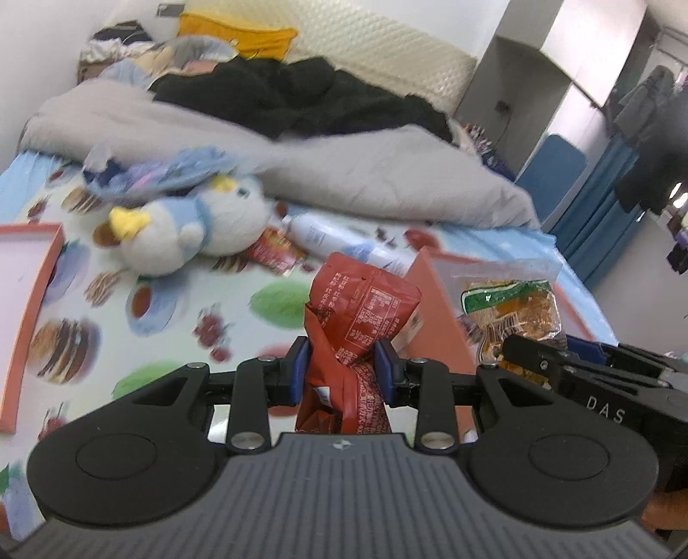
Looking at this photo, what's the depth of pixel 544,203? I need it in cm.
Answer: around 165.6cm
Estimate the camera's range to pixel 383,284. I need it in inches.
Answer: around 6.7in
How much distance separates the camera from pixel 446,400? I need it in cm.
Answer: around 7.7cm
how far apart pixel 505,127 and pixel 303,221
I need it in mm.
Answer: around 2094mm
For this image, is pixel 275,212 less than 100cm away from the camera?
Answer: yes
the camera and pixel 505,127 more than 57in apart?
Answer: yes
